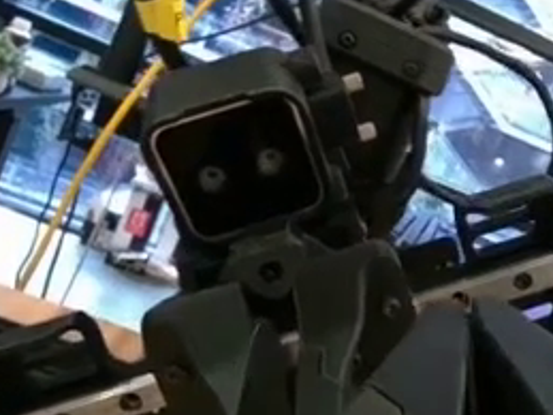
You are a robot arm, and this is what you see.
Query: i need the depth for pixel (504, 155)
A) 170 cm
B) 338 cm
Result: B) 338 cm
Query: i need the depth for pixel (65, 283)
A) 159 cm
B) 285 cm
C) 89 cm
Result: B) 285 cm
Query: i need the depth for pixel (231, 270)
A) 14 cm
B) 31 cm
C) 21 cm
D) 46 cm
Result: C) 21 cm
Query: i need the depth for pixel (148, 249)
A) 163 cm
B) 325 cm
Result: B) 325 cm
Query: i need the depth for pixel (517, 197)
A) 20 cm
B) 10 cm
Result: A) 20 cm
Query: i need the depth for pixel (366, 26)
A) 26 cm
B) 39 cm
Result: A) 26 cm
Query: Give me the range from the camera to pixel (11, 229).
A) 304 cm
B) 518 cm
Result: A) 304 cm
